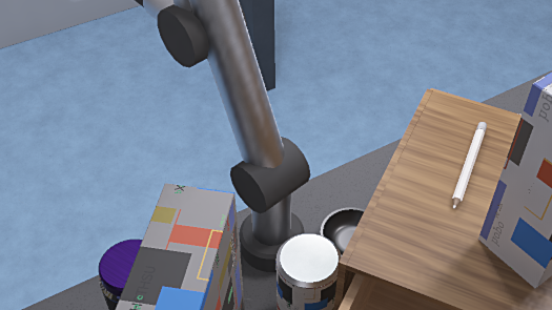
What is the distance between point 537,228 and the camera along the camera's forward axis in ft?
1.622

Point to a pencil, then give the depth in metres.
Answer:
[469, 164], 0.610 metres

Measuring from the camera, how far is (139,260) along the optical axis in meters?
0.557

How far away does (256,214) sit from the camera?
0.765 m

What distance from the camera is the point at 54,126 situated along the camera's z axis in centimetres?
209.2

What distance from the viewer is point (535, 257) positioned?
0.511m

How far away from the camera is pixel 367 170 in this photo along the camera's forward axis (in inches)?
36.26

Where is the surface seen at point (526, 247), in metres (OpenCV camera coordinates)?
(0.193, 0.071, 0.515)

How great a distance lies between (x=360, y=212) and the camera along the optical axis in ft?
2.787

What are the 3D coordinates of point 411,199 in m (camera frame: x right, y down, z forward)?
(0.119, 0.039, 0.593)

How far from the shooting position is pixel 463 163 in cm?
62.2
